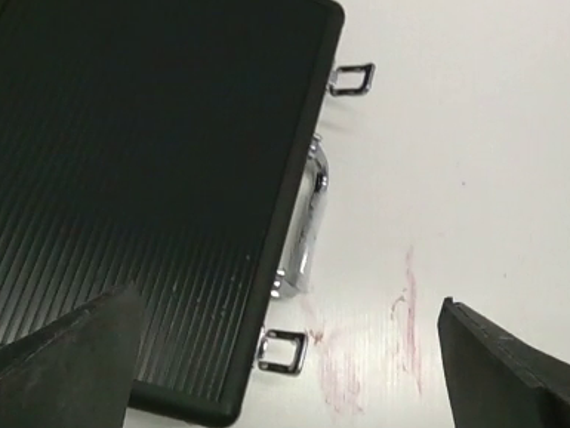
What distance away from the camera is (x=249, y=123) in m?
0.37

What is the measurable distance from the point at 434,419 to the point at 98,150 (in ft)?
0.99

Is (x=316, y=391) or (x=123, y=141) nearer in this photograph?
(x=123, y=141)

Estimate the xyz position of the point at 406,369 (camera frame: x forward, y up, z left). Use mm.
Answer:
(427, -117, -91)

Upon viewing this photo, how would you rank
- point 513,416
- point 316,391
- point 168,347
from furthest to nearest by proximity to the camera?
point 316,391
point 168,347
point 513,416

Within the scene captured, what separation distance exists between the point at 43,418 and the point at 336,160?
37.8 centimetres

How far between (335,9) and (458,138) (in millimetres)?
167

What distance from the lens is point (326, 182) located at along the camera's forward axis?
439mm

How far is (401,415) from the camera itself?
41.6cm

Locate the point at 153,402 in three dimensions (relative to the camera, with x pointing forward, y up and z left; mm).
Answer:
(301, -98, 69)

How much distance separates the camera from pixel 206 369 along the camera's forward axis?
1.031 feet

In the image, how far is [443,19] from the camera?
0.54 meters

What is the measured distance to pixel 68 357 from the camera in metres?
0.10

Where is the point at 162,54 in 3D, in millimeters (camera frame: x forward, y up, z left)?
(358, 96, 74)

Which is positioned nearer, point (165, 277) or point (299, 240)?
point (165, 277)

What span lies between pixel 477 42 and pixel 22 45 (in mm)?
398

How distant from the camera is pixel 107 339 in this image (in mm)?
123

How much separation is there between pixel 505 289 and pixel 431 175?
0.12 m

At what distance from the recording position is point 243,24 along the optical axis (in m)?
0.39

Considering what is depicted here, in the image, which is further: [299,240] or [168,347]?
[299,240]

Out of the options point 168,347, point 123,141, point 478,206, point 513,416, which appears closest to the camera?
point 513,416

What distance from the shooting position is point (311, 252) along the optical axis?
0.42 m

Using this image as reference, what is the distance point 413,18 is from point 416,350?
0.968 ft
